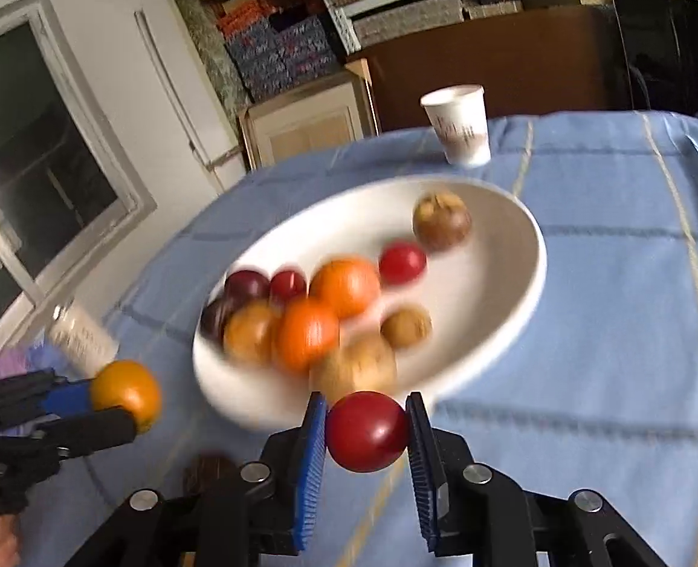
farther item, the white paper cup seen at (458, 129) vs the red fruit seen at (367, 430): white paper cup
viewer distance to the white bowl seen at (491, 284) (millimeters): 229
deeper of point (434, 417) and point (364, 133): point (364, 133)
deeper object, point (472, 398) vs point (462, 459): point (472, 398)
